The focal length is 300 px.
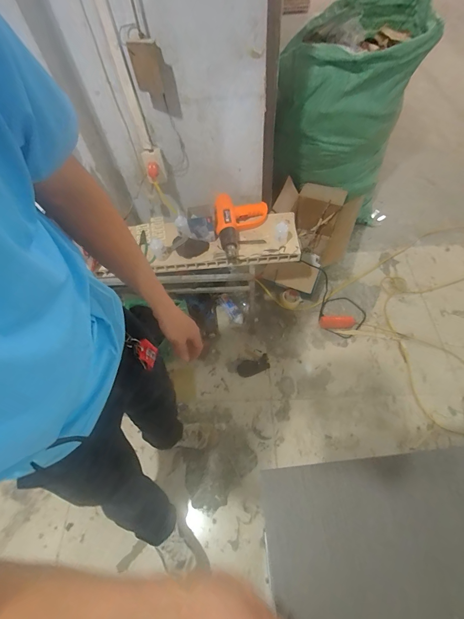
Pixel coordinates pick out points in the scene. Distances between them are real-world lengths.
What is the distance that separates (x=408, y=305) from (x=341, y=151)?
774 mm

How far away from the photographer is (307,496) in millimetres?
427

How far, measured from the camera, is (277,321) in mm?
1472

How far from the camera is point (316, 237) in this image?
5.533ft

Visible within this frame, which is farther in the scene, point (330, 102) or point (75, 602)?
point (330, 102)

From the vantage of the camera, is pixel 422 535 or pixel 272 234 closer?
pixel 422 535

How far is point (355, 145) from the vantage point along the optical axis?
126.5 cm

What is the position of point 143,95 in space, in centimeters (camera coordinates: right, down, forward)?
(-26.0, -62.5, 86.3)

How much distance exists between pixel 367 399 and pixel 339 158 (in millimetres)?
1091

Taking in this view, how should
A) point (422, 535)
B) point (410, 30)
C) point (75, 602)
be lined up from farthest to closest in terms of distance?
point (410, 30) → point (422, 535) → point (75, 602)

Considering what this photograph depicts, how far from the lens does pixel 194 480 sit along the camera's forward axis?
3.880 feet

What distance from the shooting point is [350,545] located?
1.315 ft

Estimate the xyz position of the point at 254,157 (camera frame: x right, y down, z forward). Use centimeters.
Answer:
(8.1, -54.9, 107.1)

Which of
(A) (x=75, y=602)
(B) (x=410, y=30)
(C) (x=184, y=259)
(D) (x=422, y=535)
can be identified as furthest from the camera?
(B) (x=410, y=30)

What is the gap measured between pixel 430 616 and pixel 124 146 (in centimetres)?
127.7

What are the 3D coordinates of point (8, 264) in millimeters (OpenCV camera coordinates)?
(-187, -38, 247)

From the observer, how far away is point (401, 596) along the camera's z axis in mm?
367

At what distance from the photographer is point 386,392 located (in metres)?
1.258

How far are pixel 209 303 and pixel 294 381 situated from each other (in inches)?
22.54

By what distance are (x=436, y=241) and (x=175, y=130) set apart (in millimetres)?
1403

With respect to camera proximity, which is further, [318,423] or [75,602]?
[318,423]

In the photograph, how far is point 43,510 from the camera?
1.187 metres

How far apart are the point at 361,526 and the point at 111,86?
115.2 centimetres
